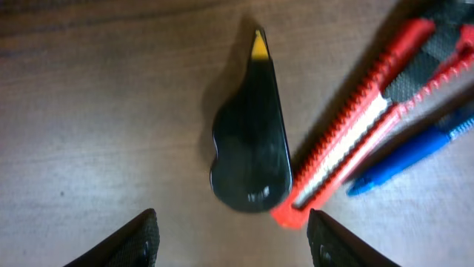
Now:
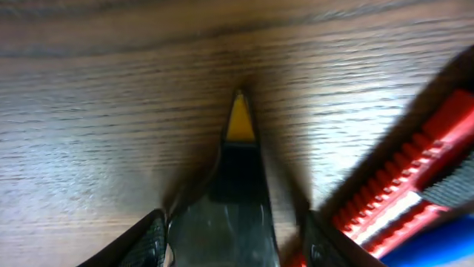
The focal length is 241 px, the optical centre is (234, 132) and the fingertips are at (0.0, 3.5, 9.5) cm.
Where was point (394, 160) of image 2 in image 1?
[368, 76]
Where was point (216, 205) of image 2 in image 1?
[245, 107]
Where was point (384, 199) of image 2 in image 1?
[360, 104]
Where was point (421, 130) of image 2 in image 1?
[383, 50]
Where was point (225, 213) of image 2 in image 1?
[251, 113]
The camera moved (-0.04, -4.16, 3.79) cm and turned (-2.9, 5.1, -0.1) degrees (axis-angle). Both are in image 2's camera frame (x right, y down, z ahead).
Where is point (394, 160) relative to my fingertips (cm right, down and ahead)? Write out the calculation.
Match in image 1: (368, 76)
Lens distortion: small
With the camera's turn undone = (368, 76) rotated by (2.9, -5.1, 0.1) degrees = (343, 66)
Parallax in y = 66 − 160 = -94 px
Pixels from centre = 66 − 132 = -66 px
Depth = (focal length × move down − pixels from centre × move ahead) ÷ parallax = (241 × (-4.16) − (-66) × 3.79) ÷ (-94) = (-1002.56 − (-250.14)) ÷ (-94) = -752.42 ÷ (-94) = 8.0 cm
Right of the camera = (x − centre x) × depth ÷ focal length = (394 − 234) × 8.0 ÷ 241 = 5.3 cm
Down from the camera = (y − centre y) × depth ÷ focal length = (160 − 132) × 8.0 ÷ 241 = 0.9 cm
Offset = (right, down, depth) − fingertips = (5.3, 0.9, 8.0) − (0.0, 3.5, 9.5) = (5.3, -2.6, -1.5) cm
Between the fingers? no
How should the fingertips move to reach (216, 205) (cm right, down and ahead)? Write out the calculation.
Match in image 1: (245, 107)
Lens distortion: small
With the camera's turn undone = (245, 107) rotated by (2.9, -5.1, 0.1) degrees = (224, 95)
Parallax in y = 95 − 205 = -110 px
Pixels from centre = 95 − 132 = -37 px
Depth = (focal length × move down − pixels from centre × move ahead) ÷ parallax = (241 × (-4.16) − (-37) × 3.79) ÷ (-110) = (-1002.56 − (-140.23)) ÷ (-110) = -862.33 ÷ (-110) = 7.8 cm
Right of the camera = (x − centre x) × depth ÷ focal length = (216 − 234) × 7.8 ÷ 241 = -0.6 cm
Down from the camera = (y − centre y) × depth ÷ focal length = (205 − 132) × 7.8 ÷ 241 = 2.4 cm
Offset = (right, down, depth) − fingertips = (-0.6, 2.4, 7.8) − (0.0, 3.5, 9.5) = (-0.6, -1.1, -1.7) cm
Between the fingers? maybe
